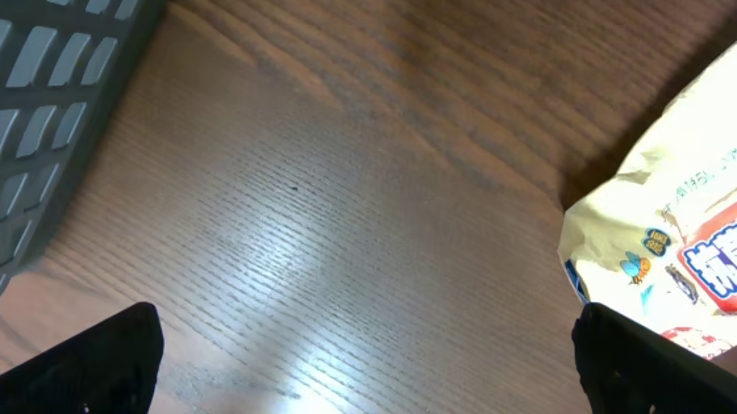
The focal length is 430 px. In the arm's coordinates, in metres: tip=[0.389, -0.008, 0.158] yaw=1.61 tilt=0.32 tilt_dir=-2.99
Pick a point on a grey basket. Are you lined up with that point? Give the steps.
Grey basket: at (51, 4)
Where the gripper would land: (372, 196)
Error right in the image: about -0.115 m
Error up in the image: about 0.087 m
Image right, in the arm's axes = (cos(yaw), sin(yaw)) = (cos(1.61), sin(1.61)) = (-0.039, 0.999)
Image up, in the arm's axes = (-sin(yaw), cos(yaw)) = (-0.999, -0.039)
Move = error right * image right + error up * image up = -0.115 * (-0.039, 0.999) + 0.087 * (-0.999, -0.039) = (-0.082, -0.118) m
Goal = tip + move = (0.389, -0.008) + (-0.082, -0.118) = (0.307, -0.126) m
Distance to move = sqrt((-0.082)^2 + (-0.118)^2) = 0.144 m
Lined up (within 0.02 m)? 0.144 >= 0.02, so no
